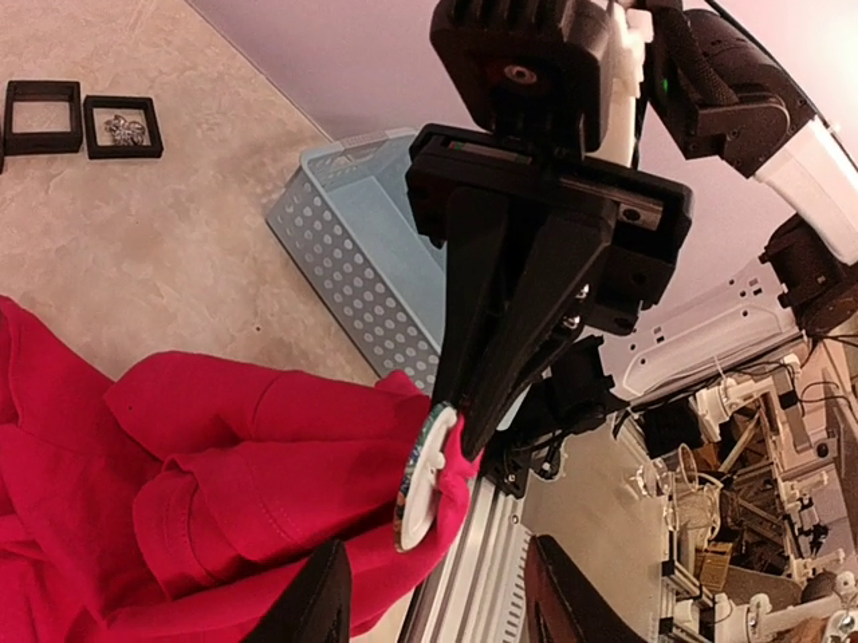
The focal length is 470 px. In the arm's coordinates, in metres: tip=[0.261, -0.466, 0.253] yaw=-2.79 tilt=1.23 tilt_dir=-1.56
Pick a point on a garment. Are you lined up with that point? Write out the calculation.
Garment: pixel (170, 492)
Where the gripper would land if lowered vertically: (261, 574)
Offset right in the picture ≈ -0.033 m
Offset up in the picture ≈ 0.026 m
Picture right, in the arm's axes = (cos(yaw), sin(yaw)) = (cos(-2.79), sin(-2.79)) = (-0.939, -0.344)
Picture up, in the arm's axes = (-sin(yaw), cos(yaw)) = (0.344, -0.939)
Move = offset right · picture right + offset up · picture up = -0.033 · (-0.939, -0.344) + 0.026 · (0.344, -0.939) = (0.040, -0.013) m
Target = tip + move = (0.261, -0.466) + (0.040, -0.013) = (0.301, -0.479) m
Length of the move = √(0.040² + (-0.013)²) = 0.042 m
Lined up (within 0.02 m)? 0.042 ≥ 0.02, so no
